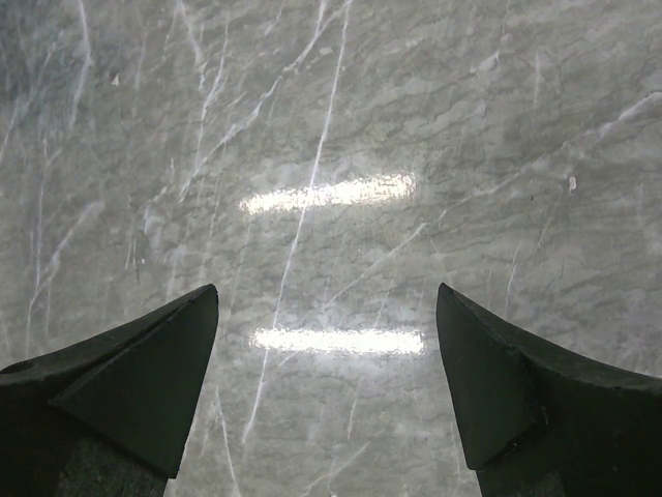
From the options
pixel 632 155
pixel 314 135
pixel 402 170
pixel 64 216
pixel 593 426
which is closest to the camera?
pixel 593 426

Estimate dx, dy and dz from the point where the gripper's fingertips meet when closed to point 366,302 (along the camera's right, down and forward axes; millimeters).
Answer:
(23, 19, 122)

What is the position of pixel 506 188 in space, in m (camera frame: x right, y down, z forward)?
(0.096, -0.033, 0.233)

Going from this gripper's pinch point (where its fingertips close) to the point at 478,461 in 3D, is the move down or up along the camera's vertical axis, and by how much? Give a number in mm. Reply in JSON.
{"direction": "down", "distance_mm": 36}

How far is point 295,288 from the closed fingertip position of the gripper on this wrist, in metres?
0.146

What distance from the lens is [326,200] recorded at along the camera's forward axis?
0.913 feet

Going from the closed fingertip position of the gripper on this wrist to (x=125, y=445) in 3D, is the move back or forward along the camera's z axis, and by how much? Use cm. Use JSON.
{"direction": "back", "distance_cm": 6.3}

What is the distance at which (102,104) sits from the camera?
1.177 feet

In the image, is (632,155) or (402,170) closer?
(632,155)

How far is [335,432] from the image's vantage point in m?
0.287

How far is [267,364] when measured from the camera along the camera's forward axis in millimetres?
306

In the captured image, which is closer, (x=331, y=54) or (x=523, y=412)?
(x=523, y=412)

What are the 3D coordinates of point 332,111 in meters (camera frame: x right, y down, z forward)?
(-0.005, -0.090, 0.272)

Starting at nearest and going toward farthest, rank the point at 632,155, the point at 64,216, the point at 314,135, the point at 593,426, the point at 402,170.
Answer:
the point at 593,426
the point at 632,155
the point at 402,170
the point at 314,135
the point at 64,216

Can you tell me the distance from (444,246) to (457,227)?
14 mm

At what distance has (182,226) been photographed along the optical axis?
0.330 meters

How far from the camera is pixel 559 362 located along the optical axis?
79 mm

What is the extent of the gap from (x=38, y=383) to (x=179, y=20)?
33.4 centimetres

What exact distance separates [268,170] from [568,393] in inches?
10.23

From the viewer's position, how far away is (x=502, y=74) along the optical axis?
230mm

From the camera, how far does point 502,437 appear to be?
0.087m

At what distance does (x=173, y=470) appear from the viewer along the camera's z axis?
0.110 m

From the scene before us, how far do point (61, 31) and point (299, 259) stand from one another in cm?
32.2

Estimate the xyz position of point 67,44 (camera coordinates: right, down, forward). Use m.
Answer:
(-0.251, -0.187, 0.372)

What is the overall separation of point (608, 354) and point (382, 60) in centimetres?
21.6

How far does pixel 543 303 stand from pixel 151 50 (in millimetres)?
348
